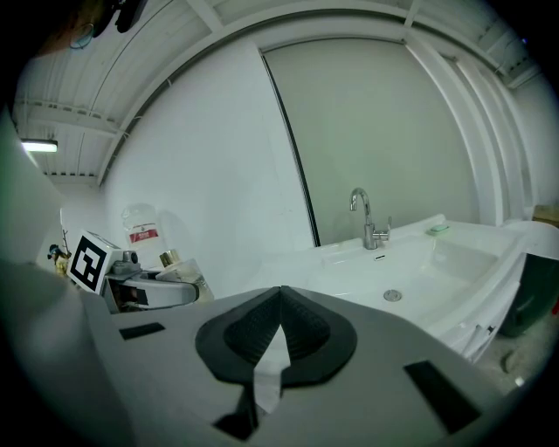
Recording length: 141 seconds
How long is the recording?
141 seconds
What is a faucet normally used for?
It is used to turn on and direct a flow of water.
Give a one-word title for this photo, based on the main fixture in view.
Washbasin
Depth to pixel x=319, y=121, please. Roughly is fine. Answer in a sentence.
It's about 69 centimeters away.
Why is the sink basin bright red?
The sink basin is not red; it is white.
